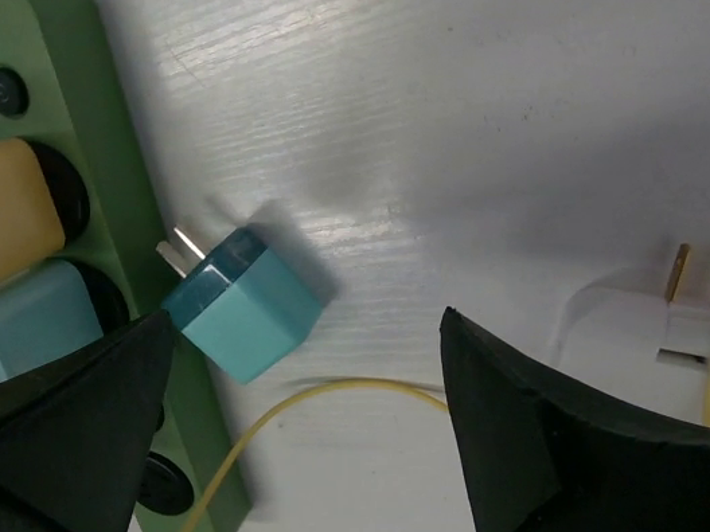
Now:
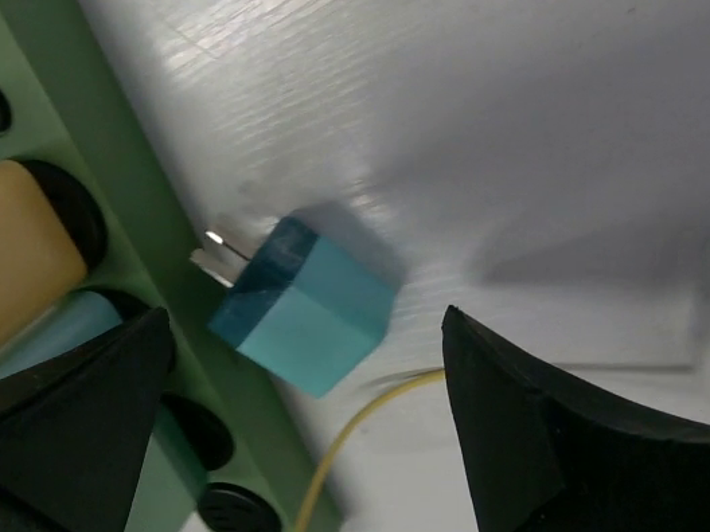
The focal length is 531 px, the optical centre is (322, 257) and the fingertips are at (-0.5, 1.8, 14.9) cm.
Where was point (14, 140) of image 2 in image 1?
[26, 123]
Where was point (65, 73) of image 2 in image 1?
[80, 77]
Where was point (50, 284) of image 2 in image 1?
[32, 248]
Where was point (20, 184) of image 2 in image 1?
[24, 161]
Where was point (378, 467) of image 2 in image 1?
[287, 460]
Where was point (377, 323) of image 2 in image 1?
[302, 329]
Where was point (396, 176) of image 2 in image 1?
[336, 210]
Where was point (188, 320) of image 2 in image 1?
[144, 300]
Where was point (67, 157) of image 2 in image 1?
[68, 146]
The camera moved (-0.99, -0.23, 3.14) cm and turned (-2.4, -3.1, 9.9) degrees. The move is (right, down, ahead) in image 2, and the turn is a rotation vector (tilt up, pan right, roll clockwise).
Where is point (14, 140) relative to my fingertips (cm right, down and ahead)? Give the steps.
Match in image 1: (26, 123)
Lens distortion: small
Without the rotation = (26, 123) rotated by (2.4, 3.1, -9.9) degrees = (40, 153)
Disparity in x = 40 - 14 = 26 px
Pixels from centre = 40 - 322 = -282 px
Depth = (focal length × move right - pixels from centre × move ahead) / disparity = (531 × (-0.99) - (-282) × 3.14) / 26 = (-525.69 - (-885.48)) / 26 = 359.79 / 26 = 13.8 cm
Right of the camera = (x - centre x) × depth / focal length = (14 - 322) × 13.8 / 531 = -8.0 cm
Down from the camera = (y - centre y) × depth / focal length = (140 - 257) × 13.8 / 531 = -3.0 cm
Offset = (right, down, depth) - fingertips = (-8.0, -3.0, 13.8) - (-0.5, 1.8, 14.9) = (-7.5, -4.8, -1.1) cm
If I closed now, would that point be between the fingertips? no
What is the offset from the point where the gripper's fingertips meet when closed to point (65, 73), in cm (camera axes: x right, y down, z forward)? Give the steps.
Match in image 1: (80, 77)
Lens distortion: small
Without the rotation = (80, 77) rotated by (2.4, 3.1, -9.9) degrees = (82, 98)
Disparity in y = 98 - 73 = 25 px
Pixels from centre = 98 - 257 = -159 px
Depth = (focal length × move down - pixels from centre × move ahead) / disparity = (531 × (-0.23) - (-159) × 3.14) / 25 = (-122.13 - (-499.26)) / 25 = 377.13 / 25 = 15.1 cm
Right of the camera = (x - centre x) × depth / focal length = (65 - 322) × 15.1 / 531 = -7.3 cm
Down from the camera = (y - centre y) × depth / focal length = (73 - 257) × 15.1 / 531 = -5.2 cm
Offset = (right, down, depth) - fingertips = (-7.3, -5.2, 15.1) - (-0.5, 1.8, 14.9) = (-6.8, -7.0, 0.2) cm
If I closed now, would that point be between the fingertips? no
